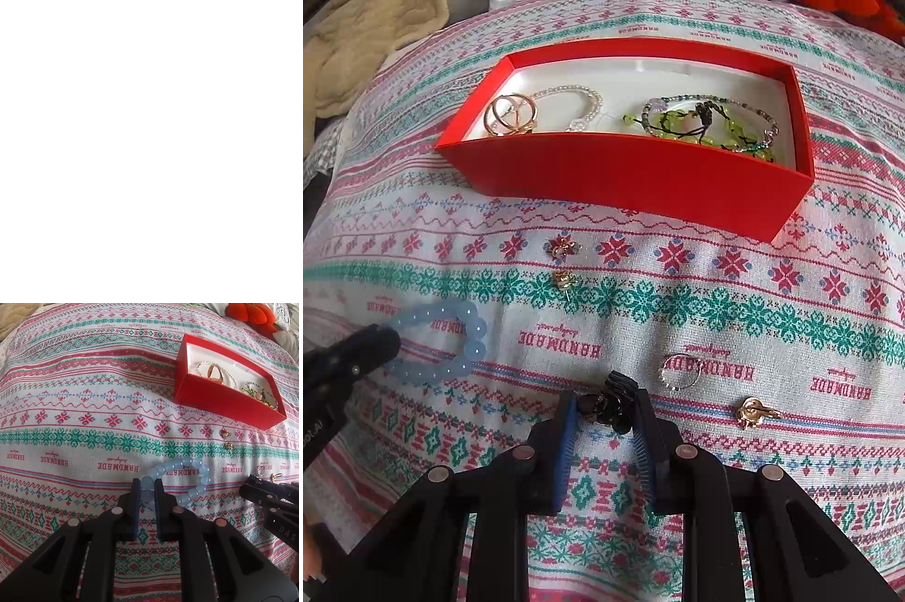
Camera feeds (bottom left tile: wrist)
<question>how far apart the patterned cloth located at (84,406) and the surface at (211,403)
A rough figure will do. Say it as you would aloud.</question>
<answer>sixteen centimetres</answer>
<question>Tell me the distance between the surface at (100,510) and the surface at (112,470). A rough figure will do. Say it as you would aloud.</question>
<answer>four centimetres</answer>
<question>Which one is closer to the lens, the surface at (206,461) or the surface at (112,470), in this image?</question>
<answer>the surface at (112,470)</answer>
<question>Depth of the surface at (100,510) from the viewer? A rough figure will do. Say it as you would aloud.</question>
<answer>twelve centimetres</answer>
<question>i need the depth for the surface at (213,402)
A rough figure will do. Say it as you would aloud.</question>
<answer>sixteen centimetres</answer>
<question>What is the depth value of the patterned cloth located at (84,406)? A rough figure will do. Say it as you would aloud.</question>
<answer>fourteen centimetres</answer>
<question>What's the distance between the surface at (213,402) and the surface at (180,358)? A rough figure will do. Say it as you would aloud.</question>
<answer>seven centimetres</answer>
